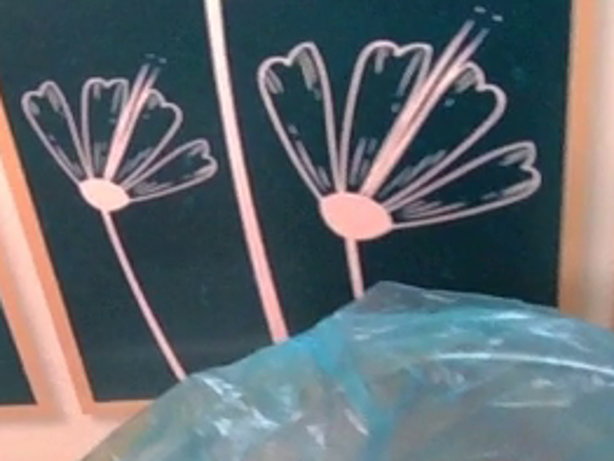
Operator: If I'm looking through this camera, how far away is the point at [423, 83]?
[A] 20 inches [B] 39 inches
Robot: [A]
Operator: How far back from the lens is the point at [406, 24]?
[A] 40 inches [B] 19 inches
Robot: [B]
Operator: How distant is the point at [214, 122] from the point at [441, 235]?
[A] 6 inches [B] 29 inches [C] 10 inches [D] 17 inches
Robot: [A]
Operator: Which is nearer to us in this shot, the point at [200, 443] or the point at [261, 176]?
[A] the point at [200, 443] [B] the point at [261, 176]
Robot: [A]
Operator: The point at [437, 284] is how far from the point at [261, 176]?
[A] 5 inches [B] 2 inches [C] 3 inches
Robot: [A]
